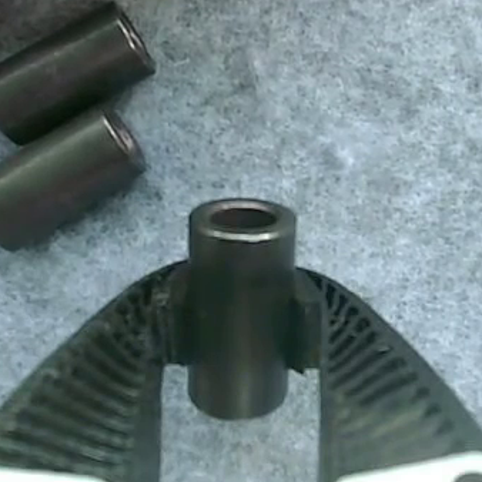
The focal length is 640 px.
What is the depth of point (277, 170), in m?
0.147
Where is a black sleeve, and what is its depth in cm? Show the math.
Location: (237, 281)
Opposite edges: (233, 420), (247, 198)
Size in pixels = sqrt((247 - 233)^2 + (420 - 198)^2) = 222 px
True size: about 3.8 cm
Distance = focal length * true size / size in pixels = 640 * 3.8 / 222 = 11.0 cm
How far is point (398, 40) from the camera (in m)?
0.149
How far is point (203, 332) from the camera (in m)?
0.109
